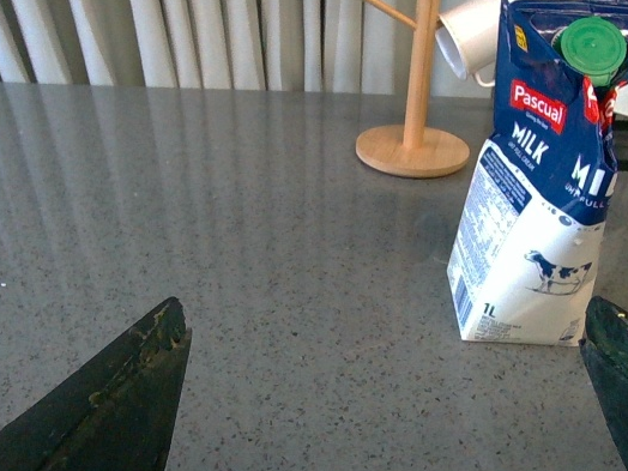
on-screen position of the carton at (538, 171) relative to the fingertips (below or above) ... above
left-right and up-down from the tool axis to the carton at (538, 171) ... right: 9.7 centimetres, down: 3.9 centimetres
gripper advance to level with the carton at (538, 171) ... 14.4 centimetres
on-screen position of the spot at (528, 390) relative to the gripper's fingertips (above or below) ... below
